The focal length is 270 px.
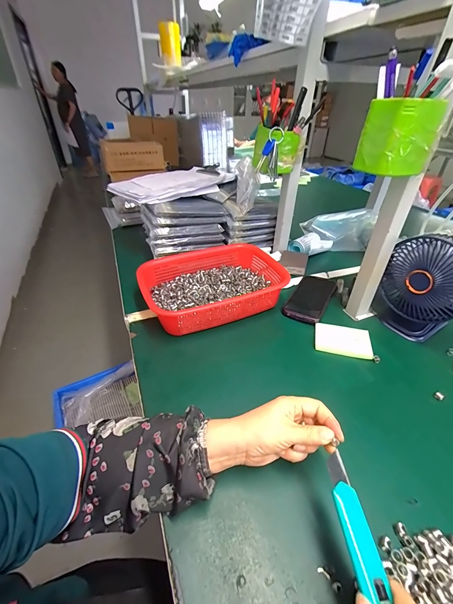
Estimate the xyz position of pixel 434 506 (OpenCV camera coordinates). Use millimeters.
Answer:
(233, 229, 301)

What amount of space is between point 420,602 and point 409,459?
0.141 m

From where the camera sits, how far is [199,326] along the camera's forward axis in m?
0.500

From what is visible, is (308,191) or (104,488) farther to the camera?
(308,191)

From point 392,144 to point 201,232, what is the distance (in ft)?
1.504

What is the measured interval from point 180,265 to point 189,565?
1.663 ft

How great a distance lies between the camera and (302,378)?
436mm

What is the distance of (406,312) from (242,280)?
0.323 meters

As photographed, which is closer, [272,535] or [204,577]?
[204,577]

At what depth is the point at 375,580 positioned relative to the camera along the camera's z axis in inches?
7.97

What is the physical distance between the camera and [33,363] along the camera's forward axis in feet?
5.753

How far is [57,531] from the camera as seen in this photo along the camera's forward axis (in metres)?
0.252

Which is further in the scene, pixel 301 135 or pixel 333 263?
pixel 333 263

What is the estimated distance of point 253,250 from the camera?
2.129 feet

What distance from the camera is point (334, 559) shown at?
0.261 meters

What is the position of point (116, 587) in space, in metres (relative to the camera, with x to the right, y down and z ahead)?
(-0.154, 0.401, 0.377)

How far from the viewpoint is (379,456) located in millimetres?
346

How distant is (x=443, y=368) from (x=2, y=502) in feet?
1.965

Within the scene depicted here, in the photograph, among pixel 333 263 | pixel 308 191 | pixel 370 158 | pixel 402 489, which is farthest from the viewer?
pixel 308 191

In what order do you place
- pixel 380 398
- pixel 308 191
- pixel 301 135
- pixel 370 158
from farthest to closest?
1. pixel 308 191
2. pixel 301 135
3. pixel 380 398
4. pixel 370 158

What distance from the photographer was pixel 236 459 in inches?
11.34

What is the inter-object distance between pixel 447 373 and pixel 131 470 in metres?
0.502

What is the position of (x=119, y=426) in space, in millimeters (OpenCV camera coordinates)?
(-123, 143, 307)
